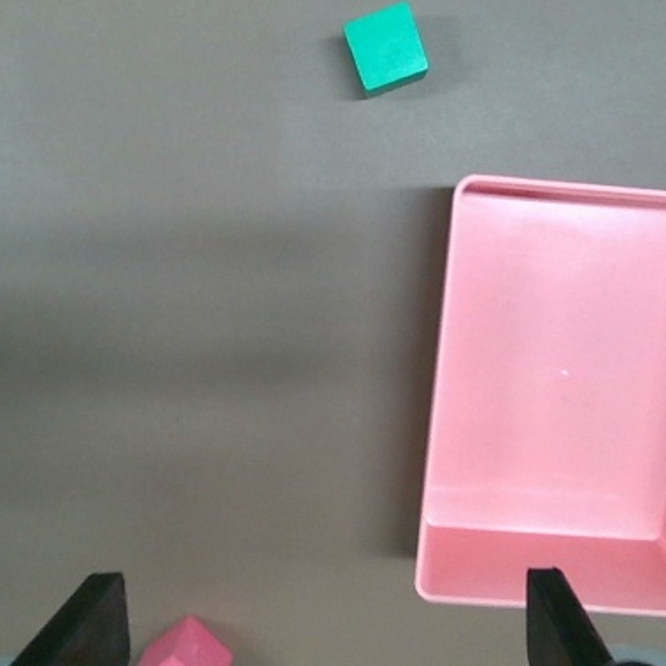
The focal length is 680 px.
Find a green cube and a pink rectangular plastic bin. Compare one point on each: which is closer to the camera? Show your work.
Green cube: pixel (386, 44), depth ≈ 47.6 cm
Pink rectangular plastic bin: pixel (616, 316), depth ≈ 57.0 cm
Depths: 47.6 < 57.0
Closer to the camera: green cube
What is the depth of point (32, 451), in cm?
60.3
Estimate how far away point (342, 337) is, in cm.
57.7
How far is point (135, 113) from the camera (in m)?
0.537
